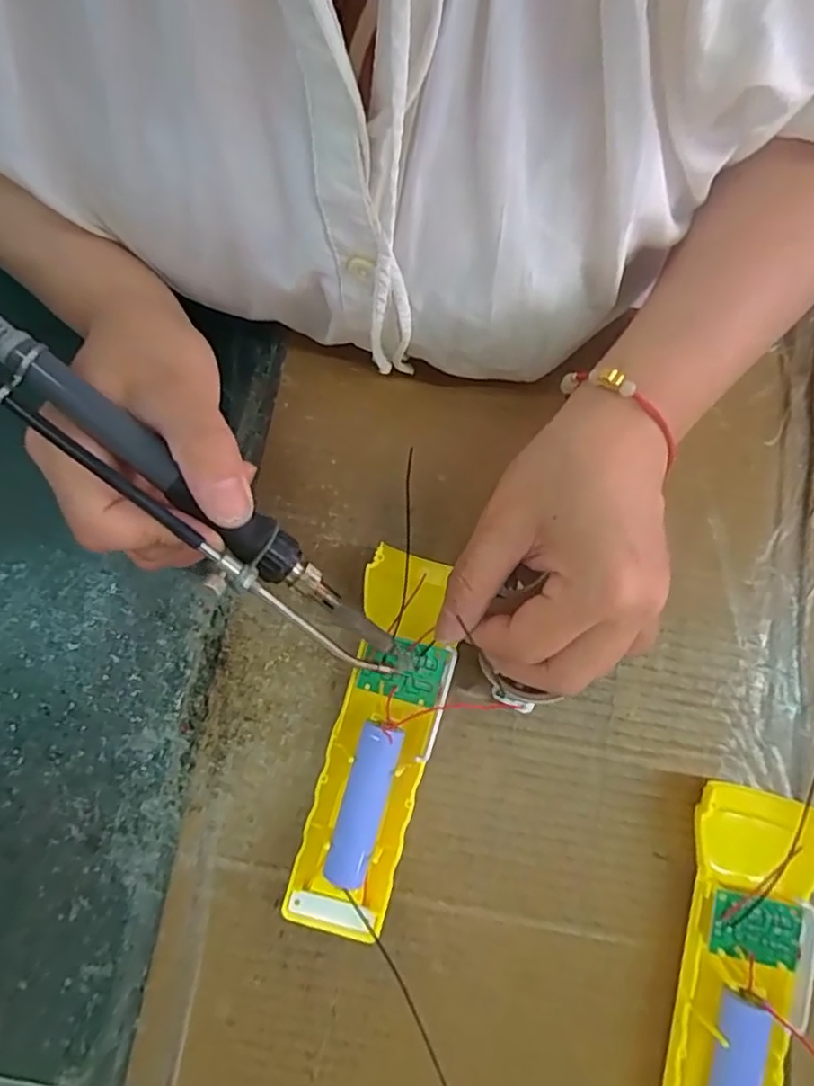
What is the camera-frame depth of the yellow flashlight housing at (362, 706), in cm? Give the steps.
Opposite edges: (424, 560), (332, 933)
Physical span across the view ≈ 16.0 cm
Apparent span = √((424 - 332)² + (933 - 560)²) = 384 px
Focal length ≈ 620 px
Distance = focal length · physical span / apparent span = 620 · 16.0 / 384 = 25.8 cm
